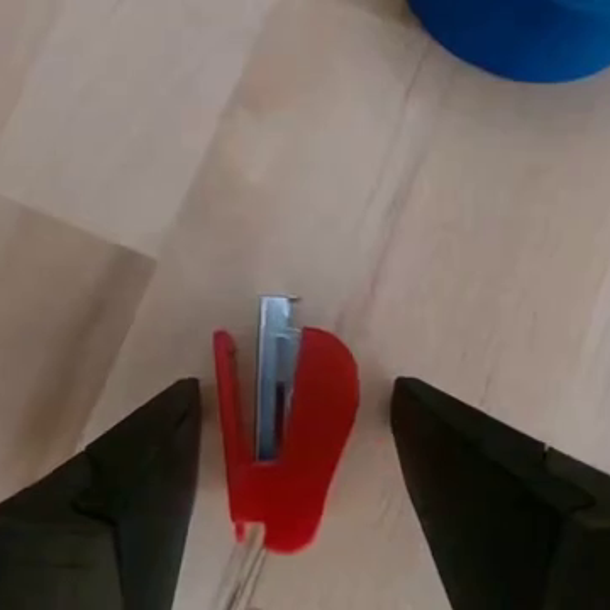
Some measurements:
(1) If you crop this photo from the bottom edge upward, is the red stapler located at [280, 434] the last of the two to be cut away, compared with the blue tape roll located at [543, 36]?
(a) yes
(b) no
Solution: (b) no
(2) If the gripper moved sideways into the blue tape roll located at [543, 36], which side of the gripper, right or left, would lead into the contact, as the camera sees it?
(a) right
(b) left
Solution: (a) right
(3) If a loop walks image rows from top to bottom, which of the blue tape roll located at [543, 36] or the red stapler located at [280, 434] does it hit first?
(a) the red stapler
(b) the blue tape roll
Solution: (b) the blue tape roll
(4) Moving sideways at a steady speed, the blue tape roll located at [543, 36] would exit the picture quickest by heading which way, right or left?
(a) left
(b) right
Solution: (b) right
